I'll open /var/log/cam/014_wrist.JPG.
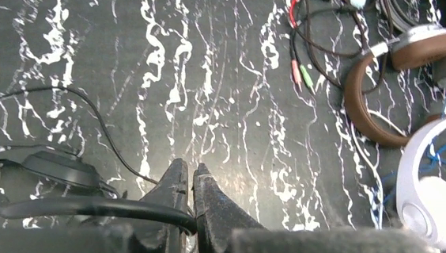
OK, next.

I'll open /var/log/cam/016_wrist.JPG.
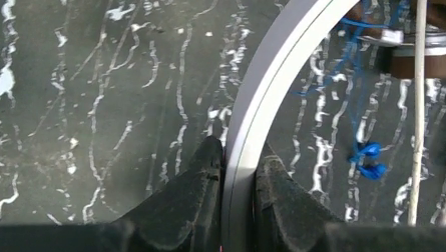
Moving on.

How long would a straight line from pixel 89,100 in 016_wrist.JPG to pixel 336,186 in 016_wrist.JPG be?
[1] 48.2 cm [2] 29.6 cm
2
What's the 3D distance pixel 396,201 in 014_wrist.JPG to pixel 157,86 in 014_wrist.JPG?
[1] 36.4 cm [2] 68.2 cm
1
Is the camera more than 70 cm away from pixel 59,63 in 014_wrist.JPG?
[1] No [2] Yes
1
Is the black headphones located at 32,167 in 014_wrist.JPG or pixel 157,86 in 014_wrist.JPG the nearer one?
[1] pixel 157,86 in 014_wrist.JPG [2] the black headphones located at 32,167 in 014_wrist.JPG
2
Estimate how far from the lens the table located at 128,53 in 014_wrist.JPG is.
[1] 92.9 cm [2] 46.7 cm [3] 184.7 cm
2
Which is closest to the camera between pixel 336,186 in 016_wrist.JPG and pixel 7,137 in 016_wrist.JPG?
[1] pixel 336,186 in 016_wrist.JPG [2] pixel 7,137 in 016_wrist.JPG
2
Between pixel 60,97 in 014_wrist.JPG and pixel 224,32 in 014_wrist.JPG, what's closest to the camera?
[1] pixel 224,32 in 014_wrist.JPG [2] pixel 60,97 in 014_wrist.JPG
2
